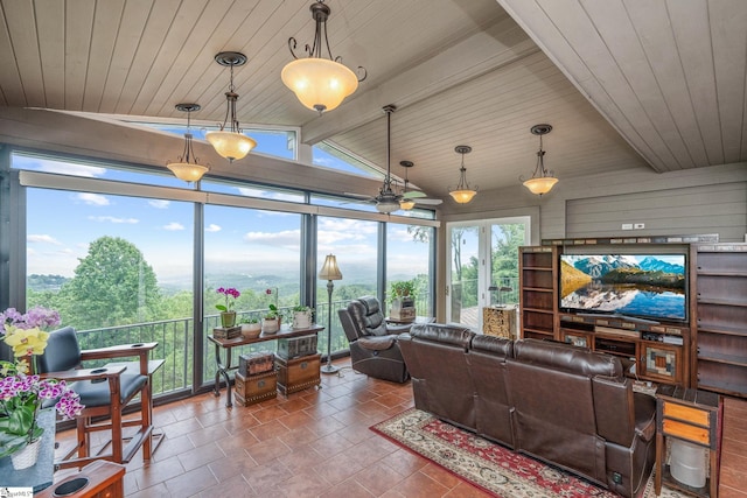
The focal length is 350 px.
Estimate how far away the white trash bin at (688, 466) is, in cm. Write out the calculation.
Opposite edges: (688, 442), (688, 486)
Real size ≈ 29.9 cm
Size in the image = 486 − 442 = 44 px
Depth = focal length × real size ÷ size in the image = 350 × 29.9 ÷ 44 = 237.8 cm
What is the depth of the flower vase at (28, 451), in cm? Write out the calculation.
Opposite edges: (10, 456), (41, 441)
Real size ≈ 13.3 cm
Size in the image = √((41 − 10)² + (456 − 441)²) = 34 px
Depth = focal length × real size ÷ size in the image = 350 × 13.3 ÷ 34 = 136.9 cm
